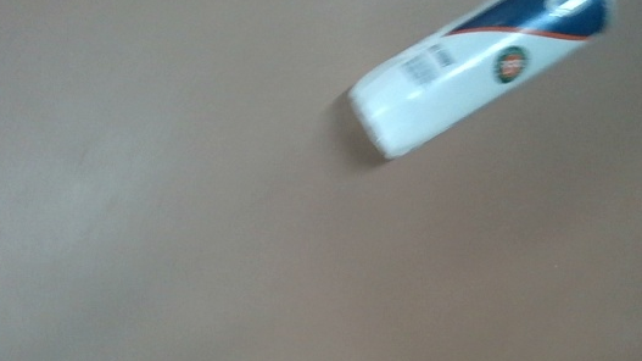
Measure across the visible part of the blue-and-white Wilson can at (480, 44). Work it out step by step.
Physical size ≈ 6.8 cm
Edges: (464, 17), (508, 90)
Size in the image = √((508 − 464)² + (90 − 17)²) = 85 px
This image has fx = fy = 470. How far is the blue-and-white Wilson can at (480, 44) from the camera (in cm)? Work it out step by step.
Depth = focal length × physical size ÷ size in the image = 470 × 6.8 ÷ 85 = 37.6 cm
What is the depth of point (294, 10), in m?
0.397
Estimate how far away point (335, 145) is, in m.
0.440
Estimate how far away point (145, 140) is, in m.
0.408
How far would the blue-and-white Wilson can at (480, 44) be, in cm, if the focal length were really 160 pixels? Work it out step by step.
Depth = focal length × physical size ÷ size in the image = 160 × 6.8 ÷ 85 = 12.8 cm
